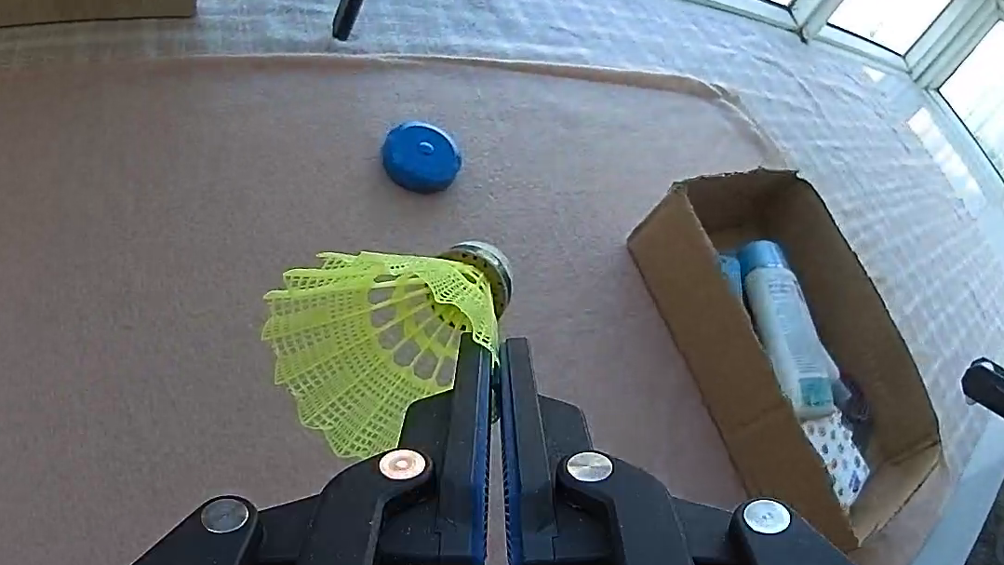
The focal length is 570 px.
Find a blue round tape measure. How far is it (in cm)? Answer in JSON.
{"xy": [421, 154], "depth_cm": 34.8}
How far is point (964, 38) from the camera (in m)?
1.13
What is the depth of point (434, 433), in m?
0.09
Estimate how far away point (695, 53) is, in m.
0.65
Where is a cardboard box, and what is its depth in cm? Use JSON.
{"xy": [730, 352], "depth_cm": 30.8}
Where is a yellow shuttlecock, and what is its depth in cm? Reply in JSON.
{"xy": [363, 330], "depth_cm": 13.7}
